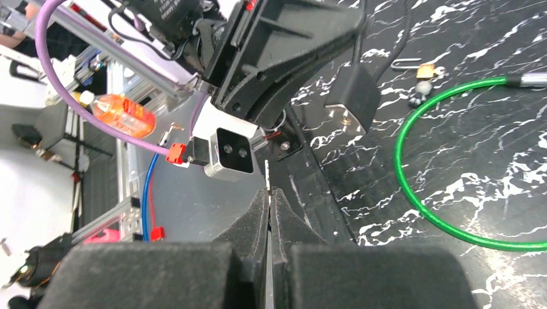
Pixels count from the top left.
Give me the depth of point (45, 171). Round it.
217 centimeters.
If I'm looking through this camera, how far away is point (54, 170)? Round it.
223 centimeters or so.
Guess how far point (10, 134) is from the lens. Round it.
200 centimeters, roughly.
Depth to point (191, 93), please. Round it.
Roughly 84 centimeters.
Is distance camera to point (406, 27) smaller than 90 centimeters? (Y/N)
Y
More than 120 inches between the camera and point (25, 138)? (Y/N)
N
